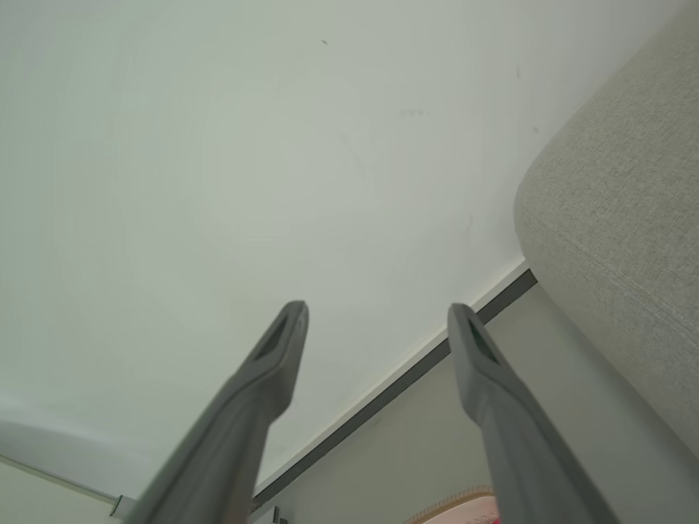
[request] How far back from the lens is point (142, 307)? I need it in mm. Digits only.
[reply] 744
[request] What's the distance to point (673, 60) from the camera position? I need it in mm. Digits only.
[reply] 272
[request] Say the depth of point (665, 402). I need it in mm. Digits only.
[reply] 212
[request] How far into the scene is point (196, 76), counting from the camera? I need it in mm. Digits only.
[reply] 573
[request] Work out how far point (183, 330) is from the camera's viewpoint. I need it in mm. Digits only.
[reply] 769
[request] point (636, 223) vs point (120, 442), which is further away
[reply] point (120, 442)
